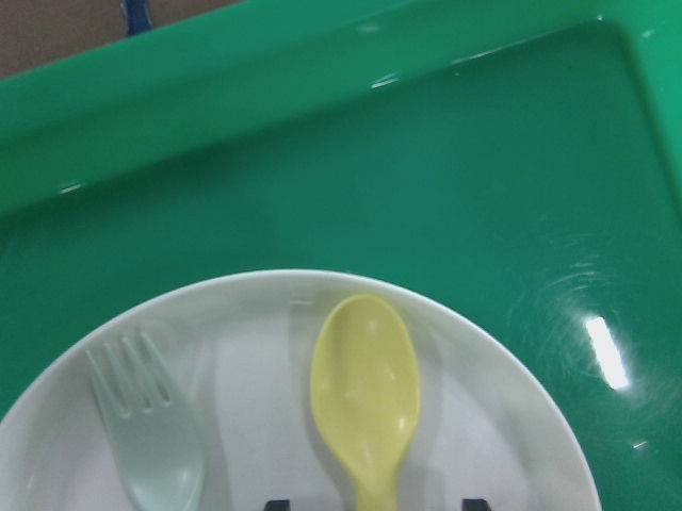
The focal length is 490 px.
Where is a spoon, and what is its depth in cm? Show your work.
Pixel: (363, 372)
Endpoints: (311, 402), (419, 402)
Apparent size = 419 - 311 = 108 px
Real size ≈ 3.5 cm
Depth = focal length × real size / apparent size = 490 × 3.5 / 108 = 15.9 cm
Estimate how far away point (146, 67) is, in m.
0.130
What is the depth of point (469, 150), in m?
0.167
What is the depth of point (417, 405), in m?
0.159
